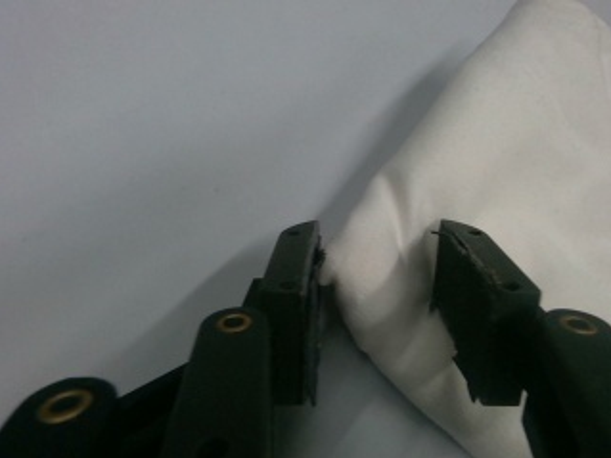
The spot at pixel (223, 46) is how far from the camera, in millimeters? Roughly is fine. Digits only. 157
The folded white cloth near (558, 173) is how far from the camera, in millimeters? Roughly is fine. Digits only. 99
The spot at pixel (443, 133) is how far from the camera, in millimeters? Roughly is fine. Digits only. 90
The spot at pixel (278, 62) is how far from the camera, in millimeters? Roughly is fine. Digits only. 157
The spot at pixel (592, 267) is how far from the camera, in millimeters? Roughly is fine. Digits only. 93
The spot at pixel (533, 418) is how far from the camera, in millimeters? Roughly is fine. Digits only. 59
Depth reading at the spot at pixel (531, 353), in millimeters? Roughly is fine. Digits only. 62
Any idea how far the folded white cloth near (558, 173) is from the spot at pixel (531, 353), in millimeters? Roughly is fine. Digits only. 58
